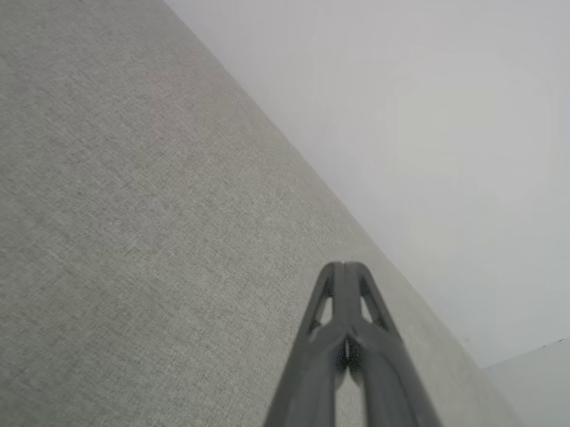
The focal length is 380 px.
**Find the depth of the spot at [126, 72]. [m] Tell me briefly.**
0.287 m.

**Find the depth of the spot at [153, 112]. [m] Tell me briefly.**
0.282 m.

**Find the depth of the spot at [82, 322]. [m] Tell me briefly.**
0.174 m.

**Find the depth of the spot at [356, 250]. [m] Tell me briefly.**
0.391 m.

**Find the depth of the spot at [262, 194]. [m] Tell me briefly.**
0.320 m.

